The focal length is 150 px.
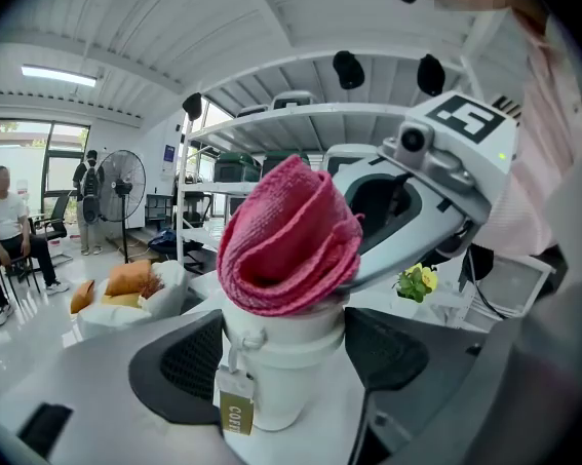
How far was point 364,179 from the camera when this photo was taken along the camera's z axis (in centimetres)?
12.2

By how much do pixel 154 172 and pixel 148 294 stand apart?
12.759ft

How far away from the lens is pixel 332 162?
74.1cm

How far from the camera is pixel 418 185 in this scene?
0.11 m

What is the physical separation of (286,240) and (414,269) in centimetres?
41.7

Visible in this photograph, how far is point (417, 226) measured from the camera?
9.5 centimetres

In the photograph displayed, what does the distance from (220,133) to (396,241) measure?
1.28 meters

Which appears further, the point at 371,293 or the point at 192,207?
the point at 192,207

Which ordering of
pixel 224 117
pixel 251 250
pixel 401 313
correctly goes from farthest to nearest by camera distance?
pixel 224 117
pixel 401 313
pixel 251 250

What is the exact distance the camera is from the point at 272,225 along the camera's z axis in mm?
72

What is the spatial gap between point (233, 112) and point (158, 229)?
5.062ft

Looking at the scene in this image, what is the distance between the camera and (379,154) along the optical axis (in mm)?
129

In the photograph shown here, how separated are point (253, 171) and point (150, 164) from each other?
12.704 feet

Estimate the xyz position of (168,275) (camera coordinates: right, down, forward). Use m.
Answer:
(-0.862, 0.304, 0.892)

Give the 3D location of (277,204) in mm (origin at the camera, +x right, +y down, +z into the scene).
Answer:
(-6, -13, 74)

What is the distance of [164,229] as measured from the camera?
1450 millimetres

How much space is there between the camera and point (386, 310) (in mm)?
384

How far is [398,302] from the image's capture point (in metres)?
0.35

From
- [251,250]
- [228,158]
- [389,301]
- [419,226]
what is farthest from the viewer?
[228,158]

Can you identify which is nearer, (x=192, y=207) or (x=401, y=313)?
(x=401, y=313)

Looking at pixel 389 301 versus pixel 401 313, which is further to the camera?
pixel 389 301

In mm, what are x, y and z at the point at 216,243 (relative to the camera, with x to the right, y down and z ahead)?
(-489, 73, 945)

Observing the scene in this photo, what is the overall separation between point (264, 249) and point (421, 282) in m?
0.42
